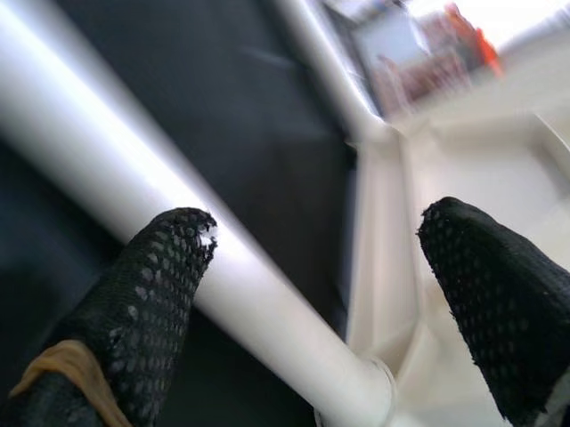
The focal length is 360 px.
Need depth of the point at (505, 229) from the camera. ~7.8cm
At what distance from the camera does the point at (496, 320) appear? ~6.8cm
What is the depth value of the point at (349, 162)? ~40.9cm
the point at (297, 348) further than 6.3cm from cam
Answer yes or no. Yes
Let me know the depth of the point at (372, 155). ~39.1cm
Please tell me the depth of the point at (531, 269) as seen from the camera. ~6.4cm
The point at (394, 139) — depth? ~39.1cm
